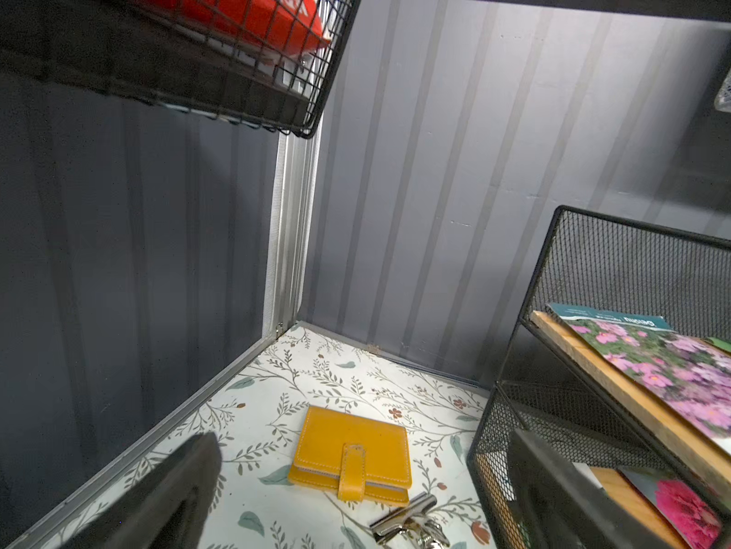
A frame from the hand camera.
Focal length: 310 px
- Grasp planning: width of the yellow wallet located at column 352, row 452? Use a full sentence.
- The yellow wallet located at column 352, row 452 has a width of 0.103m.
